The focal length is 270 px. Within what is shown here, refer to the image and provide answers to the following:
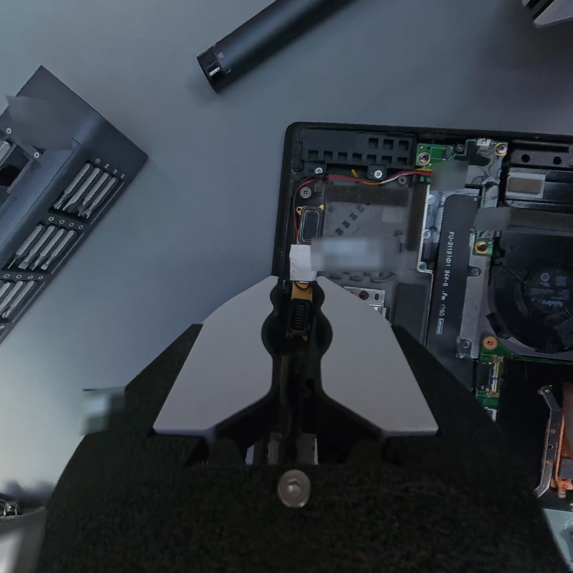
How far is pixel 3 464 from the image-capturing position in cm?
16.9

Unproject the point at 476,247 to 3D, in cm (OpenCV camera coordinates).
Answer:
(9.9, -2.0, 13.8)

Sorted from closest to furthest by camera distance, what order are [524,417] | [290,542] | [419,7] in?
[290,542], [524,417], [419,7]

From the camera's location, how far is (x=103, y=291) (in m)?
0.166

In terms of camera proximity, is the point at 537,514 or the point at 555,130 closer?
the point at 537,514

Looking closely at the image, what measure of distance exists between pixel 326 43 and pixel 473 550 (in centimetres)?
21.1

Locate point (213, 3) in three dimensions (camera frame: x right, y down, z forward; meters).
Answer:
(-0.040, -0.158, 0.164)

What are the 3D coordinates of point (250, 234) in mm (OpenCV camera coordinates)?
(-21, -29, 160)

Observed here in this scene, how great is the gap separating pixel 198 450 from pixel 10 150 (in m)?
0.159

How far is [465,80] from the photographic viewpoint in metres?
0.150

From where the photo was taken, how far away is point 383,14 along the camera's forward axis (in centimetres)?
15.5

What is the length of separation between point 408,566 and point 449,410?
36mm

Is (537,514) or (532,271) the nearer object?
(537,514)

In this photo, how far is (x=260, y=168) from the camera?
0.160 meters

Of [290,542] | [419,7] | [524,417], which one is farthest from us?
[419,7]

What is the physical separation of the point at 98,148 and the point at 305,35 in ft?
0.414

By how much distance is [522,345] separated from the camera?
0.134 meters

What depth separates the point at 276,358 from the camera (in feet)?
0.481

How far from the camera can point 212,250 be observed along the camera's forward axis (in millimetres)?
161

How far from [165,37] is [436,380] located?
22.0cm

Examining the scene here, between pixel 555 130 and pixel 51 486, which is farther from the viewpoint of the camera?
pixel 51 486

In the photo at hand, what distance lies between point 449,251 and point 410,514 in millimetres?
129

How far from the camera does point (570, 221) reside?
0.132 meters
